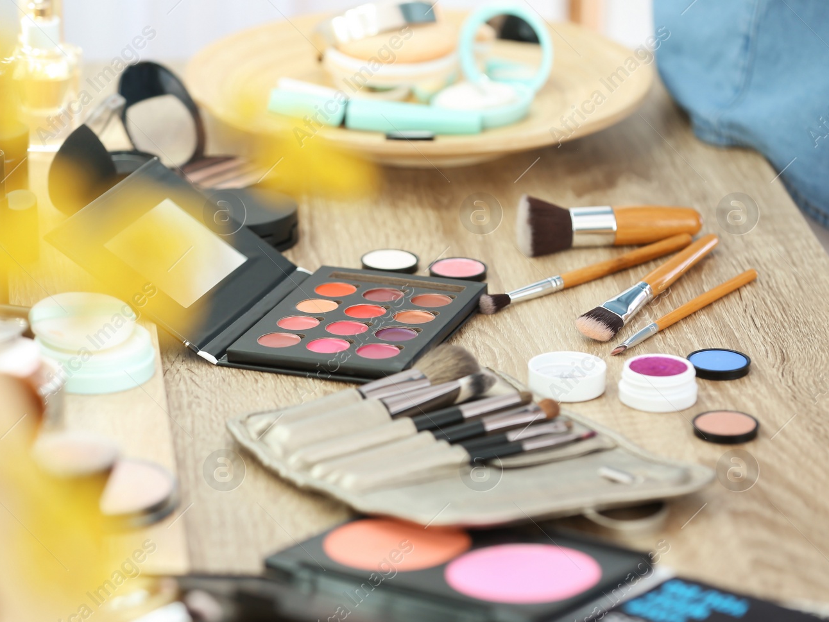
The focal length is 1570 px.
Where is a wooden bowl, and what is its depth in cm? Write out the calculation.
Position in the image: (550, 121)
Edges: (188, 84), (640, 97)
Size in the image = √((640 - 188)² + (97 - 84)²) = 452 px
Real size ≈ 31.2 cm
Distance from the camera = focal length × real size / size in the image = 1570 × 31.2 / 452 = 108.4 cm
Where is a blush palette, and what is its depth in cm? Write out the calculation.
Position in the image: (461, 571)
Edges: (270, 559), (645, 574)
Size in the image = √((645 - 270)² + (574 - 559)²) = 375 px
Real size ≈ 14.4 cm
Distance from the camera = focal length × real size / size in the image = 1570 × 14.4 / 375 = 60.3 cm
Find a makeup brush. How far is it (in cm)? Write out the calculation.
Position in the image: (433, 462)
Edges: (312, 474), (593, 436)
Size in the image = √((593 - 312)² + (474 - 436)²) = 284 px
Real size ≈ 12.0 cm
Distance from the camera = focal length × real size / size in the image = 1570 × 12.0 / 284 = 66.3 cm
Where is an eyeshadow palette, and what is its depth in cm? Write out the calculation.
Position in the image: (253, 285)
Edges: (58, 227), (440, 341)
Size in the image = √((440 - 58)² + (341 - 227)²) = 399 px
Real size ≈ 20.7 cm
Distance from the camera = focal length × real size / size in the image = 1570 × 20.7 / 399 = 81.5 cm
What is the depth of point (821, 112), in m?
1.021
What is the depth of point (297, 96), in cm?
102.3
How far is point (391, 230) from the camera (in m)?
0.966
